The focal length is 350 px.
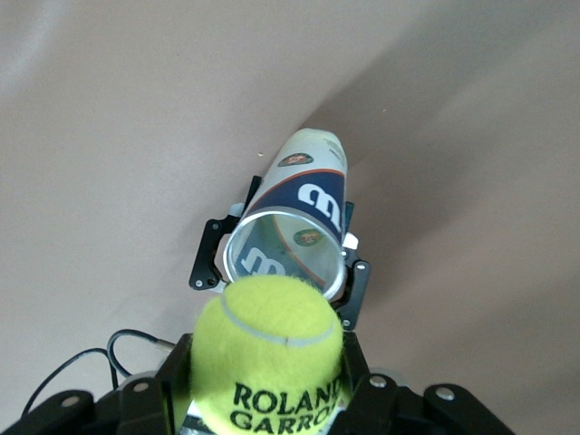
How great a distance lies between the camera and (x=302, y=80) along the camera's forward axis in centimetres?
35.9

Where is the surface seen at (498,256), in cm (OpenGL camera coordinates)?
(25.9, -4.6, -43.6)

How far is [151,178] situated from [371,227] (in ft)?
0.925

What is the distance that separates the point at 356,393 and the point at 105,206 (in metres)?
0.461

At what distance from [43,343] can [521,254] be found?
2.656 ft

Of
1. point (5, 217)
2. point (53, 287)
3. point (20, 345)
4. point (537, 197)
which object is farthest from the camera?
point (20, 345)

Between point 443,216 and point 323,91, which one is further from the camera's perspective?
point 443,216

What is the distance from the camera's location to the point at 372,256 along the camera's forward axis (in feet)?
1.508

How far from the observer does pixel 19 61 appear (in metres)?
0.386

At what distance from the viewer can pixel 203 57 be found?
1.181ft

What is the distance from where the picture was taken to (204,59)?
1.184 ft

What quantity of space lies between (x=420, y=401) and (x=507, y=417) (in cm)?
63.2

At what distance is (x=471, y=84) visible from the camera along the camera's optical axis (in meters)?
0.340

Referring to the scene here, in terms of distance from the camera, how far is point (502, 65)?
32.8 centimetres

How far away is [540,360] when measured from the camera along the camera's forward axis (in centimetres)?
50.8

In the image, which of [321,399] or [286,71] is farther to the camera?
[286,71]

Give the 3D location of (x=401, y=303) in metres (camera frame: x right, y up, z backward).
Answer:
(0.156, -0.119, -0.496)

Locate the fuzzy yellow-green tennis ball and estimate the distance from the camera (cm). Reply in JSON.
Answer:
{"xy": [268, 350], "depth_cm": 13.2}
